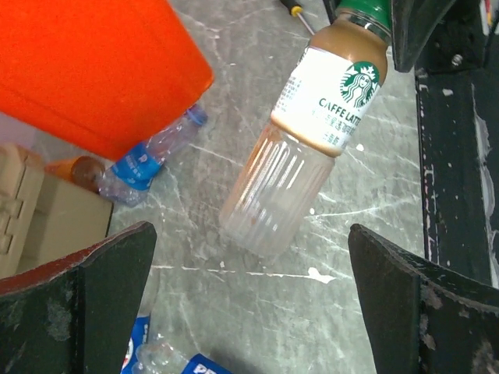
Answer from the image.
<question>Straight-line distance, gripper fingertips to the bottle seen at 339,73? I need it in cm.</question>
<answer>9.9</answer>
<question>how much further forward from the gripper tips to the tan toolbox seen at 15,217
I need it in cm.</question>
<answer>12.5</answer>
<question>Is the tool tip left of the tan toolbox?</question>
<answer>no</answer>
